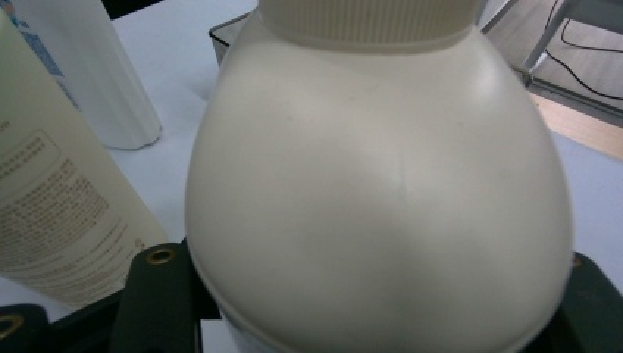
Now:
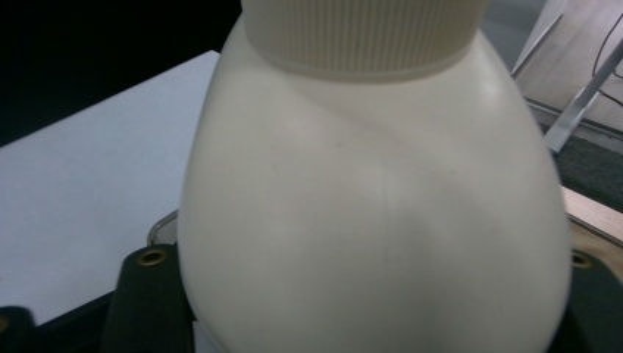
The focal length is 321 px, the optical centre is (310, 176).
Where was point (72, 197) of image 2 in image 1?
[138, 56]
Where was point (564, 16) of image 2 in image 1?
out of view
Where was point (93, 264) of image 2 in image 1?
[161, 84]
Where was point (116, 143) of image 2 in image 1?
[160, 30]
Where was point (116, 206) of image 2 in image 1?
[169, 60]
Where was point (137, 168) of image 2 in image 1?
[178, 42]
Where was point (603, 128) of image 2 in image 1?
[547, 85]
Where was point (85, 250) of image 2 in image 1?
[154, 79]
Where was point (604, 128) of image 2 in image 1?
[548, 85]
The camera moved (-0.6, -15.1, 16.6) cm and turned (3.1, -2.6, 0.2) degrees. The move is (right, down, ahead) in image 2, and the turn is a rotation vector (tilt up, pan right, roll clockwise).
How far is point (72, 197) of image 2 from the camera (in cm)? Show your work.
Same point in image 1: (138, 56)
Lens distortion: small
With the camera's turn undone = (138, 56) rotated by (-3.1, 2.6, -0.2) degrees = (159, 78)
Shift in y = 78 - 197 = -119 px
Pixels from centre = 78 - 176 = -98 px
Depth = (focal length × move down - pixels from centre × move ahead) / shift = (321 × (-15.1) - (-98) × 16.6) / (-119) = (-4847.1 - (-1626.8)) / (-119) = -3220.3 / (-119) = 27.1 cm
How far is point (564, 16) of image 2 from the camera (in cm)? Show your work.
Same point in image 1: out of view, so can't triangulate
Depth ≈ 182.2 cm
